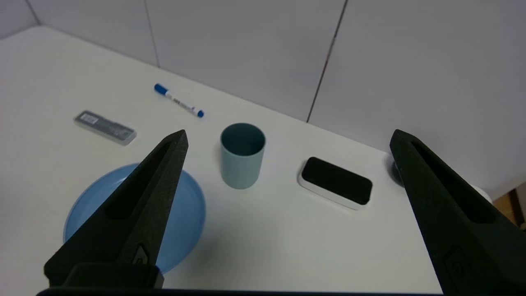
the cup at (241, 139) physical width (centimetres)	6
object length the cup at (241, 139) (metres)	0.12
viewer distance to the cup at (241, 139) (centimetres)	46
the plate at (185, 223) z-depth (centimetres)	42
